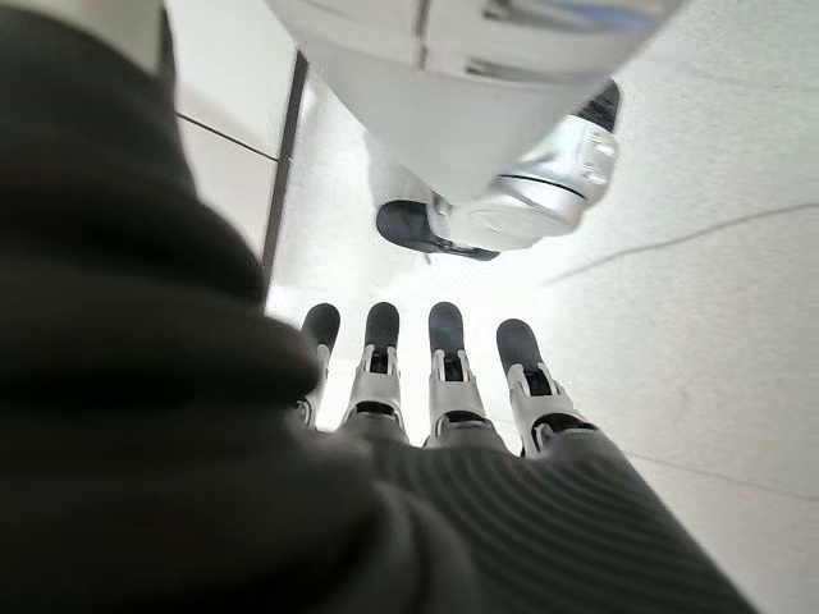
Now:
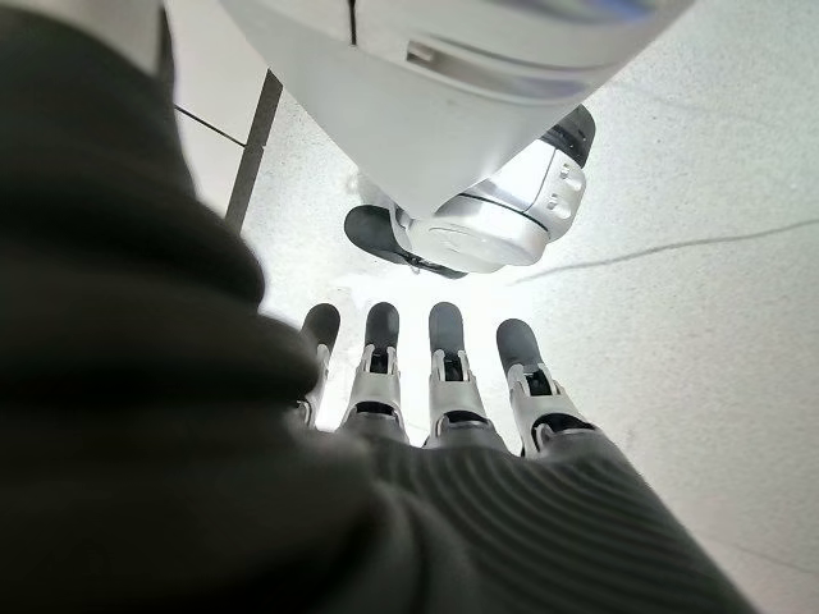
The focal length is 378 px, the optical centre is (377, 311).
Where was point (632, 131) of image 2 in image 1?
[663, 109]
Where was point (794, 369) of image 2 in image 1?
out of view
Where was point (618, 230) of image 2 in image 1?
[654, 212]
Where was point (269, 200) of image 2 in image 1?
[301, 207]
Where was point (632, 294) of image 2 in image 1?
[672, 276]
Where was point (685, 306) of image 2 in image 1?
[729, 285]
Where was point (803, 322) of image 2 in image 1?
out of view
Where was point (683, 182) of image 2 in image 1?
[720, 158]
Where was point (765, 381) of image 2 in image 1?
out of view
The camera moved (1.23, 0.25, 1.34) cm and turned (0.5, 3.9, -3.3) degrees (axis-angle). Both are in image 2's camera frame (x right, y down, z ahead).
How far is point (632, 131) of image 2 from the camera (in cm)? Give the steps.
Same point in image 1: (663, 109)
Lens distortion: small
Without the rotation = (663, 109) rotated by (-0.5, -3.9, 3.3) degrees = (634, 138)
Shift in y = 138 − 131 = 7 px, too small to triangulate
Depth ≈ 49.9 cm
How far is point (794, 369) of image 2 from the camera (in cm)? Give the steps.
Same point in image 1: out of view, so can't triangulate
Depth ≈ 53.5 cm
